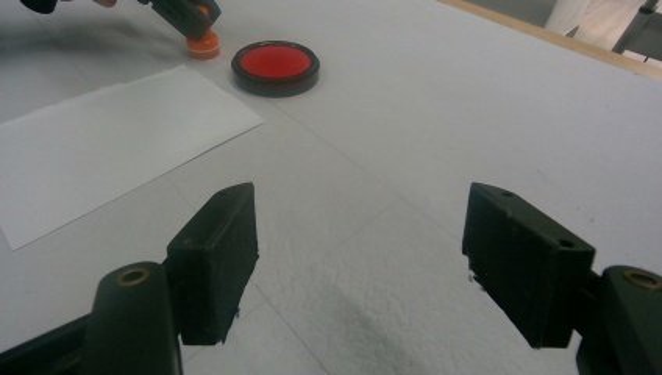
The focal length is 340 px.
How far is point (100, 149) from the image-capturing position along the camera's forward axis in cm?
20.4

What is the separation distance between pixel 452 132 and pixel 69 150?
0.801 feet

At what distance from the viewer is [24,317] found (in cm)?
13.6

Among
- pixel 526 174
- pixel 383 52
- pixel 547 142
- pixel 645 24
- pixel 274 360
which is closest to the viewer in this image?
pixel 274 360

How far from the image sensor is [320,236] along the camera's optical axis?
0.171m

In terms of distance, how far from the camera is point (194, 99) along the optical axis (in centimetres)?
24.6

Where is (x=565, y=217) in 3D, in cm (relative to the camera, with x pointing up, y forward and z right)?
(-1.7, 18.8, 13.1)

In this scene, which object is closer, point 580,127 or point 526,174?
point 526,174

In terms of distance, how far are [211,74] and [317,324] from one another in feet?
0.711

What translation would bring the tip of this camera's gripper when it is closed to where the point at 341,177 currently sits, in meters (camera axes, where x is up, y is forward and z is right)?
(0.012, 0.088, -0.003)

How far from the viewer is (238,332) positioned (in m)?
0.136

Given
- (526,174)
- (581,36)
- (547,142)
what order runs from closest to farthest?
(526,174) → (547,142) → (581,36)

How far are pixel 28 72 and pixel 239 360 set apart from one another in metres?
0.277

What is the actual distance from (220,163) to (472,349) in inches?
6.31

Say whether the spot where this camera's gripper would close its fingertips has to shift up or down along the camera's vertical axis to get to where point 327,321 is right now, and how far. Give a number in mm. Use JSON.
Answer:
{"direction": "down", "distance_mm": 49}

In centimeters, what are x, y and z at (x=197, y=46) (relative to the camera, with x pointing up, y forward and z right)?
(11.6, 27.8, -10.9)

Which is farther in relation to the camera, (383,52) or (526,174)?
(383,52)

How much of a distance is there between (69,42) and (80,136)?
14.2 centimetres

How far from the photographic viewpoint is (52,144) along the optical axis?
20.5 cm

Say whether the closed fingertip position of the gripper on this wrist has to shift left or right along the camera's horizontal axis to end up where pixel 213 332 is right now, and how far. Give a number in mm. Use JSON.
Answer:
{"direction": "left", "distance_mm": 33}

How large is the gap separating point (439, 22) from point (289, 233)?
0.321 m

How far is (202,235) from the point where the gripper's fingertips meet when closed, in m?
0.054

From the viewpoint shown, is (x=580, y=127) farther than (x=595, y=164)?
Yes

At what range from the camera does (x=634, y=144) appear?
0.239 meters

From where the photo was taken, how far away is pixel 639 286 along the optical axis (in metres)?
0.061

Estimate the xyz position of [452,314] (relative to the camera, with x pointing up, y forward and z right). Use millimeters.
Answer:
(-55, 146, 52)

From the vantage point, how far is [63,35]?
0.982 ft
